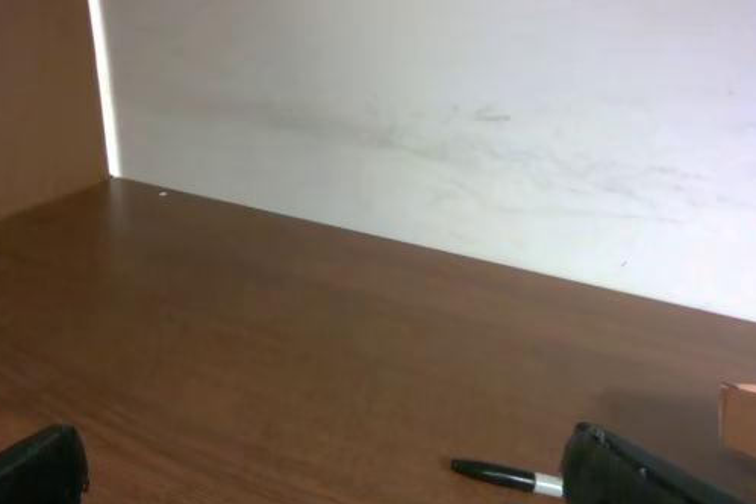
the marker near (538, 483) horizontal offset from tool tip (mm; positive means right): 131
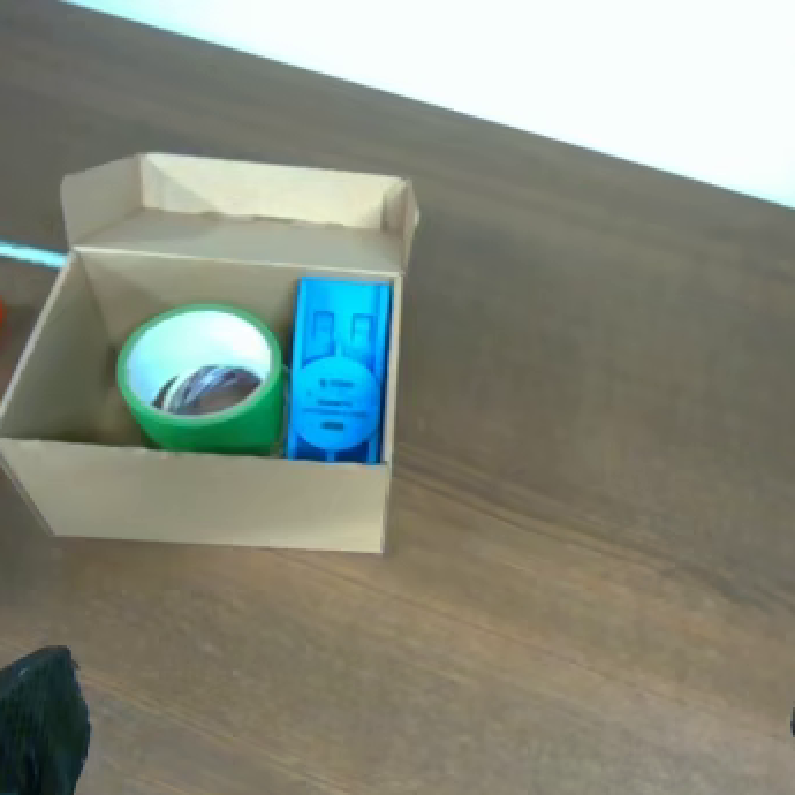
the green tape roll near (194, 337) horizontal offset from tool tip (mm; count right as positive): -152
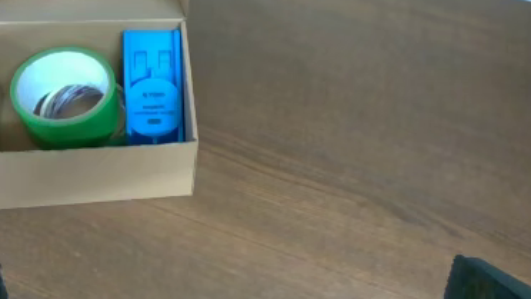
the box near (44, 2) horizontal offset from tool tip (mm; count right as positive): -187
